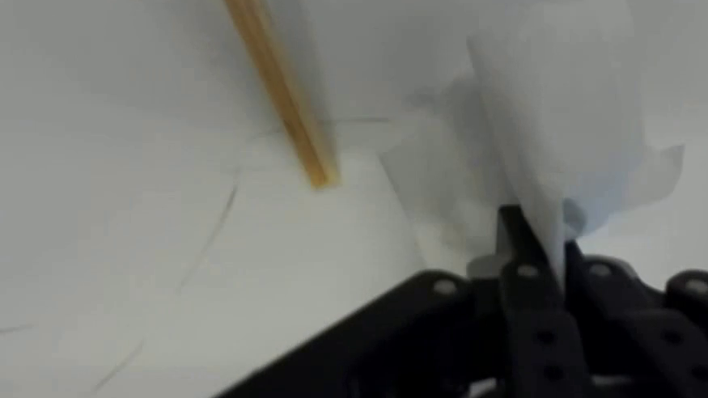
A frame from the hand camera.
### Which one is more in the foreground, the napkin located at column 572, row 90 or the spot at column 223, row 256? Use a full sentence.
Between the napkin located at column 572, row 90 and the spot at column 223, row 256, the one closer to the camera is the napkin located at column 572, row 90.

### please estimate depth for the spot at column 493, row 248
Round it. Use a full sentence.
The distance from the camera to the spot at column 493, row 248 is 19 cm.

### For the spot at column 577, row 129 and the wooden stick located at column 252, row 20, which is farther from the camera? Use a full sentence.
From the camera's viewpoint, the farther of the spot at column 577, row 129 and the wooden stick located at column 252, row 20 is the wooden stick located at column 252, row 20.

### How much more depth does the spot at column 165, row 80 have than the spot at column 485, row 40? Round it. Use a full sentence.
How much farther the spot at column 165, row 80 is than the spot at column 485, row 40 from the camera: 4 cm.

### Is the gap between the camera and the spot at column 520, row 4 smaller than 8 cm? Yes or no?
No.

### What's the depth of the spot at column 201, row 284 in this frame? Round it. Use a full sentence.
The distance between the camera and the spot at column 201, row 284 comes out to 20 cm.

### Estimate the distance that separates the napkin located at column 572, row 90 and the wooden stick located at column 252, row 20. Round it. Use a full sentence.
The actual distance between the napkin located at column 572, row 90 and the wooden stick located at column 252, row 20 is close to 10 cm.

